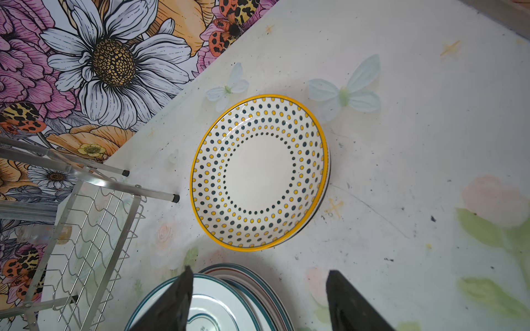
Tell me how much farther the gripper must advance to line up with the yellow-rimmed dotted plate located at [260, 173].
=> The yellow-rimmed dotted plate located at [260, 173] is 7.7 inches ahead.
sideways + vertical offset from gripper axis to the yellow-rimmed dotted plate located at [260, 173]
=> The alignment correction needed for the yellow-rimmed dotted plate located at [260, 173] in gripper coordinates is 0.1 inches to the left and 1.6 inches down.
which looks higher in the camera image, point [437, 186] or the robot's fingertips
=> In the camera image, point [437, 186] appears higher than the robot's fingertips.
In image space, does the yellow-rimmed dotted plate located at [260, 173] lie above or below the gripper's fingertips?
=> In the frame, the yellow-rimmed dotted plate located at [260, 173] is above the gripper's fingertips.
